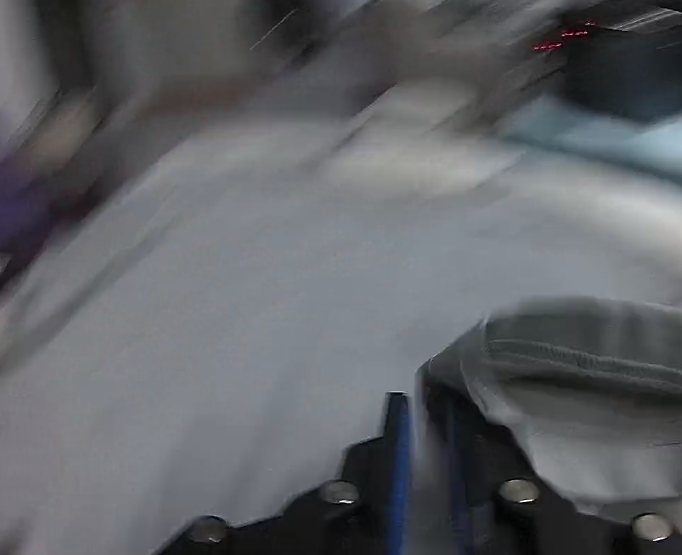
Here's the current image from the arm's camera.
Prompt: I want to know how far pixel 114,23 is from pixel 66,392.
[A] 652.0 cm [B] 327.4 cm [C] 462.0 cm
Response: B

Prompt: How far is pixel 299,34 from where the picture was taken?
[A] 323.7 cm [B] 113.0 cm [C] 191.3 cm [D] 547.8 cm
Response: C

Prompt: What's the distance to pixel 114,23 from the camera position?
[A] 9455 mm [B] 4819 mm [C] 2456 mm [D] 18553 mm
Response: C

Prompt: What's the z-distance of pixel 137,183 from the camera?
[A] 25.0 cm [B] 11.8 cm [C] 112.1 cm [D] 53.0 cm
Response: D

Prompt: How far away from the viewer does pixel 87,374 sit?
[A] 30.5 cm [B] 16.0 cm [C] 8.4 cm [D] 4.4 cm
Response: A

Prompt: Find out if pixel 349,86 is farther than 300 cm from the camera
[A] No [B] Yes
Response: A

